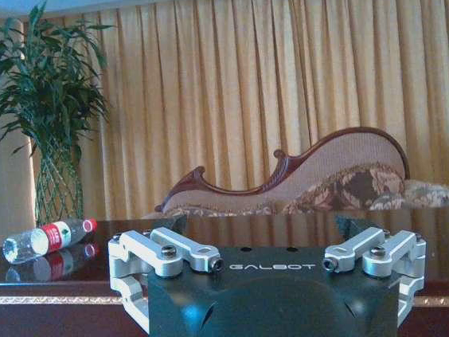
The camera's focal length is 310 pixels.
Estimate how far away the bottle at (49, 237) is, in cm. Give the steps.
Real size ≈ 6.3 cm
Opposite edges: (45, 225), (54, 250)
Size in the image = sqrt((54 - 45)^2 + (250 - 225)^2) = 27 px
Depth = focal length * real size / size in the image = 310 * 6.3 / 27 = 72.3 cm
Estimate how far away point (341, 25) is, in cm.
255.8
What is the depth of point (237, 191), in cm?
215.4
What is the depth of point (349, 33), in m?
2.54
